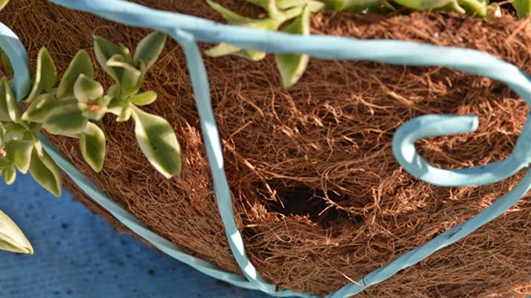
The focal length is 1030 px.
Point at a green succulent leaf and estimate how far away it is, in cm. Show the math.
Location: (291, 60)
Edge pixels: (286, 87), (305, 7)
Size in pixels = sqrt((305 - 286)**2 + (87 - 7)**2) = 82 px
Real size ~ 3.4 cm
Depth = focal length * real size / size in pixels = 1030 * 3.4 / 82 = 42.7 cm
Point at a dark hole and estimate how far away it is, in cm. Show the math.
Location: (309, 204)
Edge pixels: (265, 200), (360, 218)
Size in pixels = sqrt((360 - 265)**2 + (218 - 200)**2) = 97 px
Real size ~ 4.9 cm
Depth = focal length * real size / size in pixels = 1030 * 4.9 / 97 = 52.0 cm
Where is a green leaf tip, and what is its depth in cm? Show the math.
Location: (158, 142)
Edge pixels: (134, 105), (176, 175)
Size in pixels = sqrt((176 - 134)**2 + (175 - 105)**2) = 82 px
Real size ~ 3.7 cm
Depth = focal length * real size / size in pixels = 1030 * 3.7 / 82 = 46.5 cm
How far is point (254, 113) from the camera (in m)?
0.473
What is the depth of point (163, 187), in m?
0.523
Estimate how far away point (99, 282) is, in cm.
66.9
